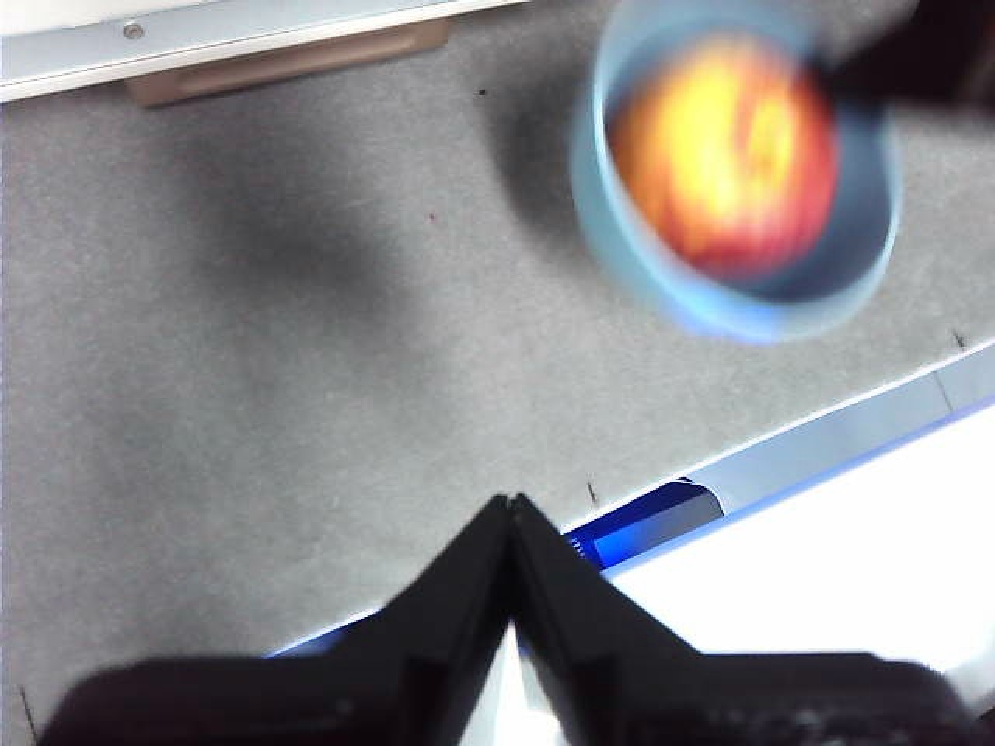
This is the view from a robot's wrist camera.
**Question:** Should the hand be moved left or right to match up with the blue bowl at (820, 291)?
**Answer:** right

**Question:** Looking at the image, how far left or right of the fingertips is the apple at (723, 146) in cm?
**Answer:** right: 7.6

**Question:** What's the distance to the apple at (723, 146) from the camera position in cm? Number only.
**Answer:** 25.6

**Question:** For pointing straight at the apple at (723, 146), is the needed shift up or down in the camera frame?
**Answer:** up

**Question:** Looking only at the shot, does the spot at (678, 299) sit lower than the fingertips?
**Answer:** no

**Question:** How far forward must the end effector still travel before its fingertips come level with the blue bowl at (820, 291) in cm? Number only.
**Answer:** 16.0

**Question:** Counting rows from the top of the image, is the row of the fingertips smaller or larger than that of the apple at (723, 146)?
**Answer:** larger

